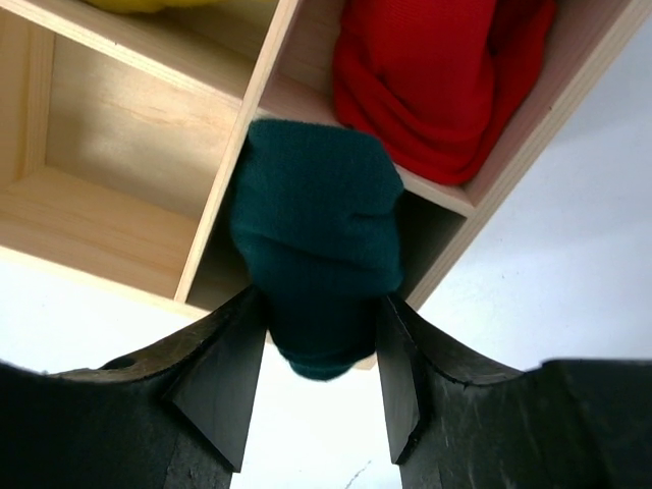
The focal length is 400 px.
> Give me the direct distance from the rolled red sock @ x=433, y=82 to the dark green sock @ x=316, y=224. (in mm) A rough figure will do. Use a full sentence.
The direct distance between the rolled red sock @ x=433, y=82 and the dark green sock @ x=316, y=224 works out to 51 mm.
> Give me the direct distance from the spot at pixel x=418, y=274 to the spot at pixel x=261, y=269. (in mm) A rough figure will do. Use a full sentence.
The direct distance between the spot at pixel x=418, y=274 and the spot at pixel x=261, y=269 works out to 54 mm.
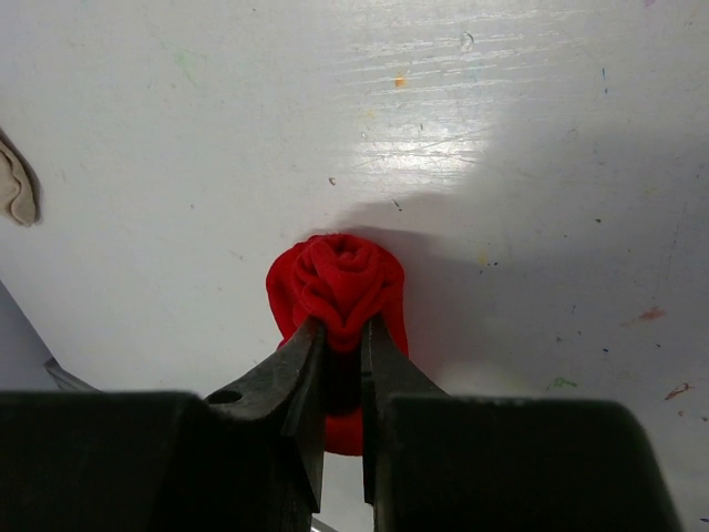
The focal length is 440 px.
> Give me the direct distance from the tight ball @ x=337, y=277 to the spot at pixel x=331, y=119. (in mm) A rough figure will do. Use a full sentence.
The direct distance between the tight ball @ x=337, y=277 and the spot at pixel x=331, y=119 works out to 51 mm.
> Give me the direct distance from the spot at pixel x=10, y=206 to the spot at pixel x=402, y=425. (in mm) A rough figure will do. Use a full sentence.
The direct distance between the spot at pixel x=10, y=206 and the spot at pixel x=402, y=425 works out to 361 mm.
